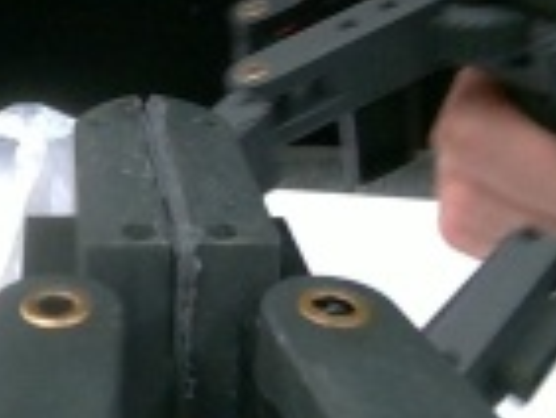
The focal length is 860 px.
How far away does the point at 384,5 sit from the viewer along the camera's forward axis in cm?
20.4

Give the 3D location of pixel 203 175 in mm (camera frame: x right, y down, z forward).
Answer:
(-8, -4, 95)

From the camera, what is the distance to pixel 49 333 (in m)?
0.066

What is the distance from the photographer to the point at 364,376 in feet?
0.223

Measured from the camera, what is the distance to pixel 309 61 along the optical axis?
193mm

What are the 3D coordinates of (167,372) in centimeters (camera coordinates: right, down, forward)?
(-1.1, 1.6, 8.5)

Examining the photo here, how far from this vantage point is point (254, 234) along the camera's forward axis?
3.34 inches

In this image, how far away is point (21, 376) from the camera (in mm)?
60

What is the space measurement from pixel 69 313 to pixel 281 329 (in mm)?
17

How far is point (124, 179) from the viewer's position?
95 mm

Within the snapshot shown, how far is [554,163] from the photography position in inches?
9.01

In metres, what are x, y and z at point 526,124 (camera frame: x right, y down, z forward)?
(0.059, -0.022, 0.232)

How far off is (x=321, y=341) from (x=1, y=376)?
0.025 metres

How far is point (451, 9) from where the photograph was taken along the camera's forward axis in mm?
200
